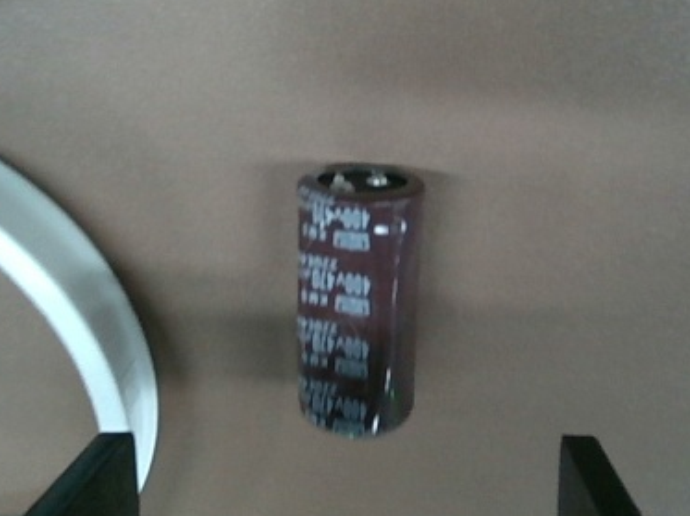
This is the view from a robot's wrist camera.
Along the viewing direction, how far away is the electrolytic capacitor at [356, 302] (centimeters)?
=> 16.4 cm
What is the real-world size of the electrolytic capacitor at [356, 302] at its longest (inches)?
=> 2.6 in
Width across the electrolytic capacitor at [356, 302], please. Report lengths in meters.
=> 0.028 m
